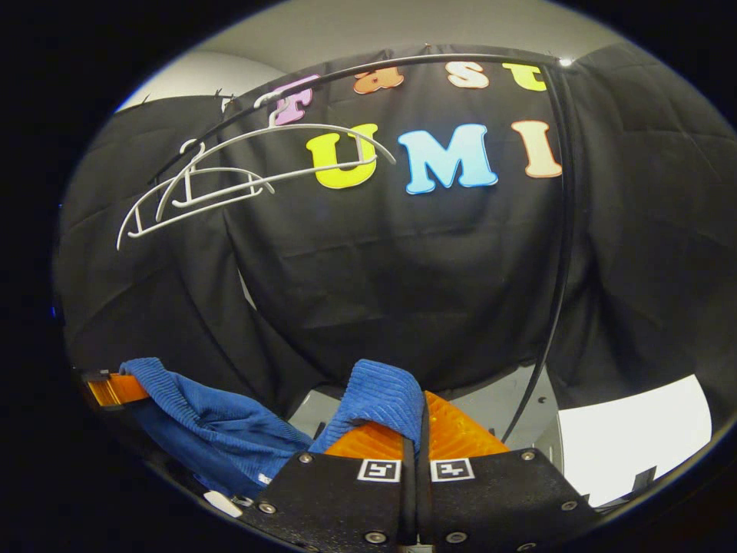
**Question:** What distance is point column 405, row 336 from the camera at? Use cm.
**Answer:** Around 105.3 cm

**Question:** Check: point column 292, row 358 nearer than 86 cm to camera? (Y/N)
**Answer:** N

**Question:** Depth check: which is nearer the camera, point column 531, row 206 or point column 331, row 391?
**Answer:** Point column 531, row 206

